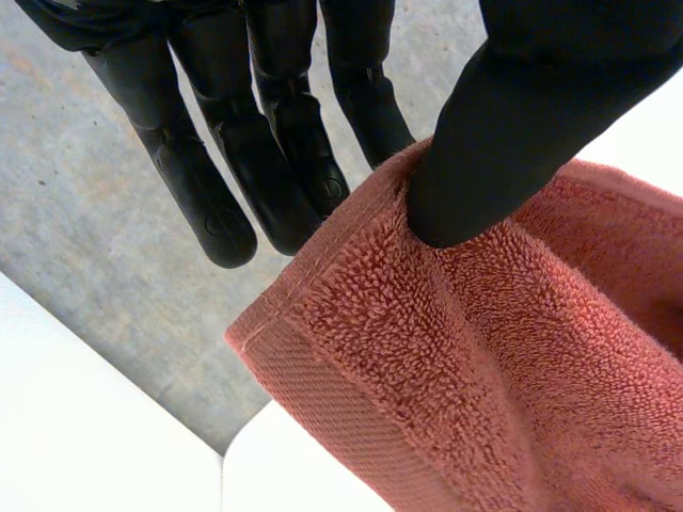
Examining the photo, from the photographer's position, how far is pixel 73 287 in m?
0.599

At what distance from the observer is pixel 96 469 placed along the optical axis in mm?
442

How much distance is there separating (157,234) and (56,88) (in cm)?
23.1

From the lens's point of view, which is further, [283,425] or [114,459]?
[283,425]

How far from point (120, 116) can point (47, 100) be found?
0.089 metres

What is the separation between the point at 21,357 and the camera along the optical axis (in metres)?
0.505

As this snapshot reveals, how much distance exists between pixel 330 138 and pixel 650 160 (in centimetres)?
42.9

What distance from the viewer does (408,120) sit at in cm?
69.7

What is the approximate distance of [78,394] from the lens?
52.2 cm

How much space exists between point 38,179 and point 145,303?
0.724 feet

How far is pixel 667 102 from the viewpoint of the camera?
570mm

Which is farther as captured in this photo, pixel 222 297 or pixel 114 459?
pixel 222 297

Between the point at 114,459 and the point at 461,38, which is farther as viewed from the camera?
the point at 461,38

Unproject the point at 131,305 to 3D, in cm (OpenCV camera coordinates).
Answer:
(-31.5, 6.9, 62.3)

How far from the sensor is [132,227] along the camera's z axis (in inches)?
23.95

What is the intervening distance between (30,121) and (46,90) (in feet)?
0.153

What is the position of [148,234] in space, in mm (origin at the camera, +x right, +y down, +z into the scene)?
(-285, -38, 615)

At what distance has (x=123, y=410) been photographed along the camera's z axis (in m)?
0.560

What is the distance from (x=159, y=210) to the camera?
615 millimetres

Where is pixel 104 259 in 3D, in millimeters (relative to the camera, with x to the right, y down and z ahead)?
(-346, 0, 604)

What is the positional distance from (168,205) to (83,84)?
19.2 cm
